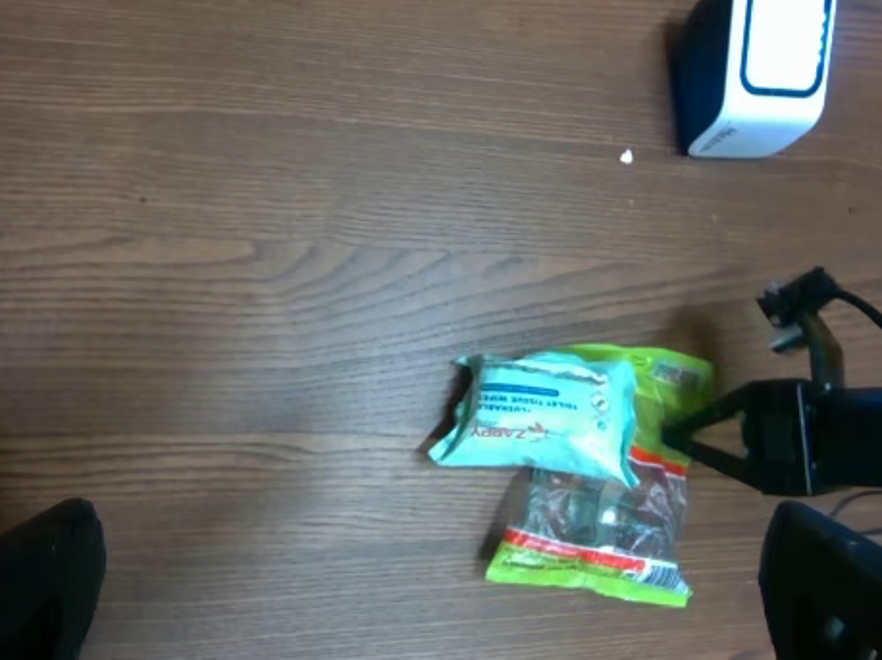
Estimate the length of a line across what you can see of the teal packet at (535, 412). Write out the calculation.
Physical span ≈ 11.2 cm
Edges: (461, 403), (635, 424)
Apparent span = sqrt((635 - 461)^2 + (424 - 403)^2) = 175 px
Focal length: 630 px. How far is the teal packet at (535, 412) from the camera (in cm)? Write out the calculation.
Depth = focal length * physical span / apparent span = 630 * 11.2 / 175 = 40.3 cm
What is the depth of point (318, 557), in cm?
38.9
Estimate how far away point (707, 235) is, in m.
0.491
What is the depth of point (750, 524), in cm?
46.3
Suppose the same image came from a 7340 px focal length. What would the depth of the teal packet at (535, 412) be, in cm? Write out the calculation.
Depth = focal length * physical span / apparent span = 7340 * 11.2 / 175 = 469.8 cm
